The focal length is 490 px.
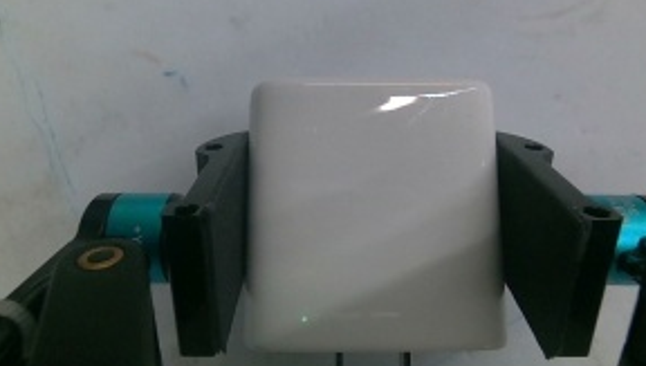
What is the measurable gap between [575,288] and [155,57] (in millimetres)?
111

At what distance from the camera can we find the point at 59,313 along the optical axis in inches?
2.39

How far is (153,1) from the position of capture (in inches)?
5.17

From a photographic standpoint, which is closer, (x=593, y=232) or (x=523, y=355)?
(x=593, y=232)

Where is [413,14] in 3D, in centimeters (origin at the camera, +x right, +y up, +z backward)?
(2.5, 4.5, -12.9)

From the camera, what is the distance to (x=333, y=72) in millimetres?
127

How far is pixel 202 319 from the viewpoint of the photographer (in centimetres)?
7.7

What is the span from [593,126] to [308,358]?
9.1 cm

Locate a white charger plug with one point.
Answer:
[371, 216]

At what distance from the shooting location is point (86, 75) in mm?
128

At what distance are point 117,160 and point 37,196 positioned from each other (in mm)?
22

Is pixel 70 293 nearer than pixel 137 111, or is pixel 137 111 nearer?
pixel 70 293

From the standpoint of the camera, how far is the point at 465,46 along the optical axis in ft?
0.42

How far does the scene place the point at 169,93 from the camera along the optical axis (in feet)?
0.41

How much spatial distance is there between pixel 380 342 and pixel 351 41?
0.08 m

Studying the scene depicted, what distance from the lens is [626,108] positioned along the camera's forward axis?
12.4 centimetres

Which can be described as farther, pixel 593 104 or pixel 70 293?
pixel 593 104

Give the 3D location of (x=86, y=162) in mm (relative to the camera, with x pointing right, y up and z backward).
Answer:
(-60, 5, -123)
